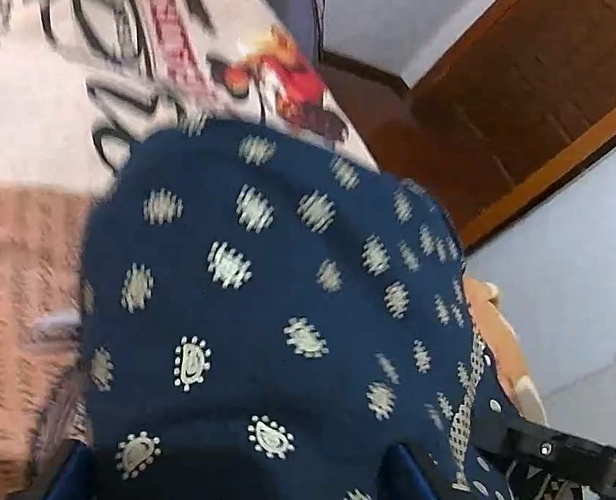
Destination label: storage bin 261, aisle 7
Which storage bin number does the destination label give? Bin 261
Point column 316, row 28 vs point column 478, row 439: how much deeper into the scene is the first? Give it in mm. 1163 mm
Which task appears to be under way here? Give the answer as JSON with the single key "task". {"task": "handling or folding laundry"}
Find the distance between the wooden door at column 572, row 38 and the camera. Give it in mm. 1454 mm
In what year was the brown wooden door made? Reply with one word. Unknown
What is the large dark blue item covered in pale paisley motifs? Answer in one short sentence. It is a piece of patterned fabric, probably a garment.
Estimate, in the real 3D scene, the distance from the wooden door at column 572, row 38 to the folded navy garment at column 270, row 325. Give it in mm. 1958 mm
